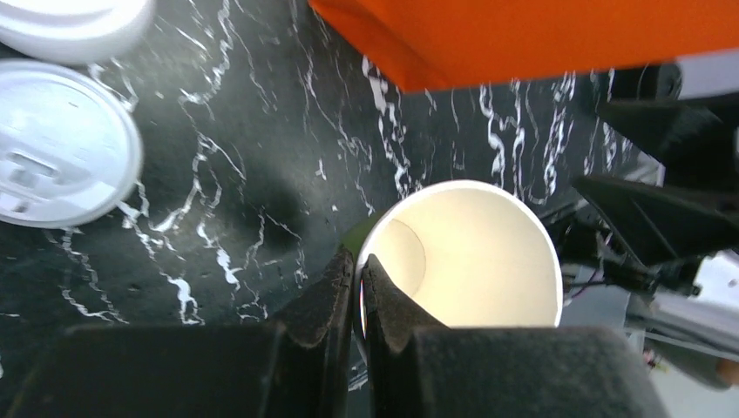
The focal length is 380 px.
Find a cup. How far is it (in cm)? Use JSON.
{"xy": [460, 244], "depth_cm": 18.3}
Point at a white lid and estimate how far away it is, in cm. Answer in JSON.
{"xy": [70, 139], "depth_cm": 20.1}
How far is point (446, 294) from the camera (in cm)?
19.2
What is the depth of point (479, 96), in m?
0.39
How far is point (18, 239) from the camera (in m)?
0.21
